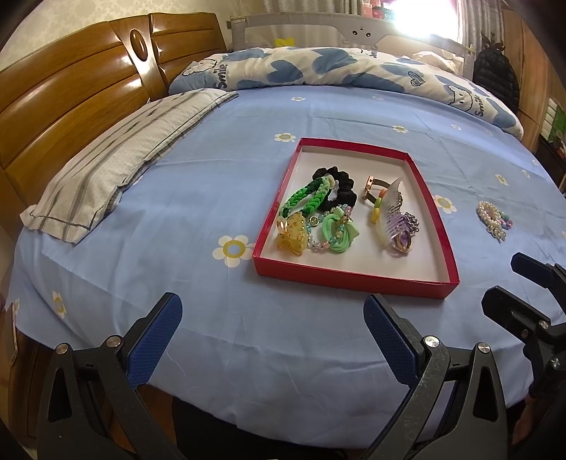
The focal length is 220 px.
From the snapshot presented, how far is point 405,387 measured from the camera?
0.125m

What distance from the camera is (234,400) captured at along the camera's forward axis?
5.49 inches

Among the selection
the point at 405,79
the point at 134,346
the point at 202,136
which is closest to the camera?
the point at 134,346

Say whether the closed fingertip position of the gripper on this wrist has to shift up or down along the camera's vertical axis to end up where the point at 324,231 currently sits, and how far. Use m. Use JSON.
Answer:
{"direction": "up", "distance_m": 0.036}

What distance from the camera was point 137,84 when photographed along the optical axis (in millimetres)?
656

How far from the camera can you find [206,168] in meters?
0.375

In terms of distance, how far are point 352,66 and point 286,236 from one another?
0.901m

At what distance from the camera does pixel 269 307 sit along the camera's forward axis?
0.634 ft

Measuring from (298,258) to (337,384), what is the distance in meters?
0.132

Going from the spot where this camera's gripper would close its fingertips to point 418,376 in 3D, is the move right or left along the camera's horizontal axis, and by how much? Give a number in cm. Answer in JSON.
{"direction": "right", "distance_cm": 5.0}

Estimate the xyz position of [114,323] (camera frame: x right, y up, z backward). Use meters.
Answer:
(-0.180, -0.102, -0.183)

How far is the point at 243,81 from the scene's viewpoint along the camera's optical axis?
0.743 m

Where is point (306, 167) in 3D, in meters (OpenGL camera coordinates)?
(0.055, 0.111, -0.355)

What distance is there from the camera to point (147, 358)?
6.7 centimetres

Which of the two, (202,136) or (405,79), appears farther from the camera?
(405,79)

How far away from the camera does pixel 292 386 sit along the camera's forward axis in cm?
14.5

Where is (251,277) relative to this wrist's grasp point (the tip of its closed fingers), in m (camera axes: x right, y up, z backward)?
(-0.022, -0.009, -0.084)

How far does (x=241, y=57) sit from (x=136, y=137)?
2.237 feet

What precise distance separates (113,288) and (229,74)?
2.930 ft

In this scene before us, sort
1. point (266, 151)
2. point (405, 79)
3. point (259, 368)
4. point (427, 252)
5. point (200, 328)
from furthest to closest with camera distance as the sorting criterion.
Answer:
point (405, 79) > point (266, 151) > point (427, 252) > point (200, 328) > point (259, 368)

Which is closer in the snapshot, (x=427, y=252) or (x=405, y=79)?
(x=427, y=252)

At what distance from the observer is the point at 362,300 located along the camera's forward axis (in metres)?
0.188

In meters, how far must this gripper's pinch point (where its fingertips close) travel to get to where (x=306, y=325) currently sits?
0.073

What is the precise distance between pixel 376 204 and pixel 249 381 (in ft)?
0.802

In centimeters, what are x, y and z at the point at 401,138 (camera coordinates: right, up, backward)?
(30.9, 22.8, -42.5)

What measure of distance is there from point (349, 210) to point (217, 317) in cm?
18.2
